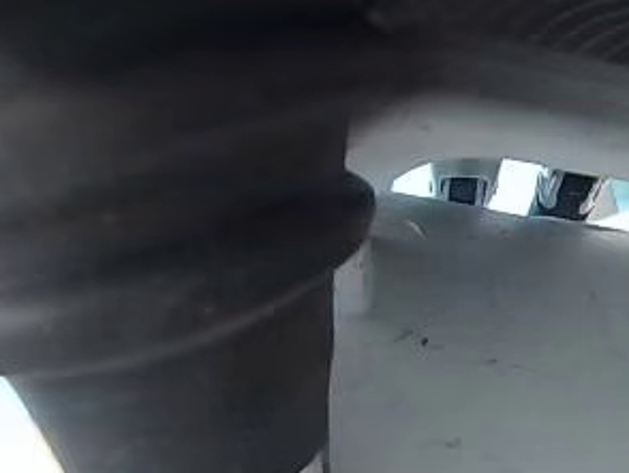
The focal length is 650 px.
Looking at this photo, what's the depth of the point at x=465, y=131? (in centimetres) Return JSON.
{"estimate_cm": 7}
camera to the point at x=610, y=414 distance pls
(in centimetres) Return JSON.
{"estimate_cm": 9}
Measure the straight-line distance from the point at x=123, y=459 to the point at x=129, y=46. (in centimetres) Return JSON.
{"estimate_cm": 4}
For this photo, is the point at x=129, y=46 or the point at x=535, y=407 closer to the camera? Return JSON.
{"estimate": "point at x=129, y=46"}
From this vantage point, how far off is the point at x=208, y=420? (in centimetres) Return JSON.
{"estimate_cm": 6}
Estimate depth: the point at x=123, y=459. (in centimetres) Return JSON.
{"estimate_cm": 6}
What is the true 3D distance from the point at x=535, y=407 to the point at x=208, y=420? (in centimetres) Return JSON.
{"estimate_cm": 5}
In the actual world, the point at x=488, y=146 is how far from the point at x=610, y=414? (in centimetres) Return JSON.
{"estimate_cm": 5}
